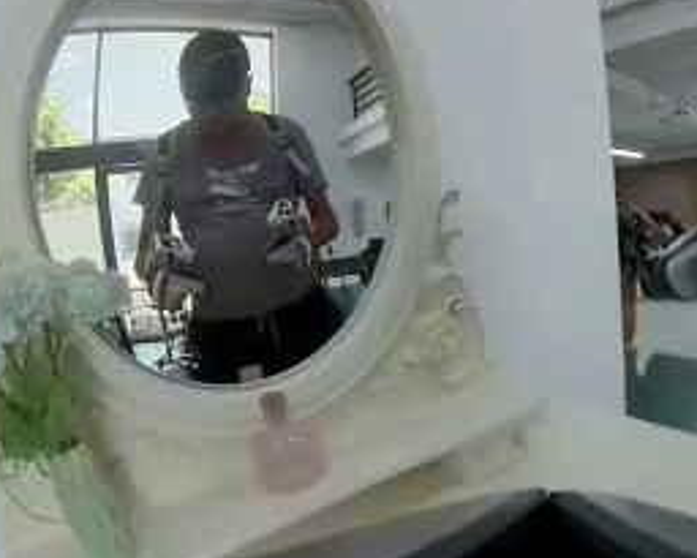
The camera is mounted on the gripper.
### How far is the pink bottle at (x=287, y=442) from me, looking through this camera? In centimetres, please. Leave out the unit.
48.8

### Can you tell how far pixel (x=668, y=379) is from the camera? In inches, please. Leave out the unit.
81.1

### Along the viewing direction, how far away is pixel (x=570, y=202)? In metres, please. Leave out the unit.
0.809

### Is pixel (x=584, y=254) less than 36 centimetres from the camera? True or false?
false

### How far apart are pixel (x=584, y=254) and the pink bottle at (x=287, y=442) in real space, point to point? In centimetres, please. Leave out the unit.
75.2

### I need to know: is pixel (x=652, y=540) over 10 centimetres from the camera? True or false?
false

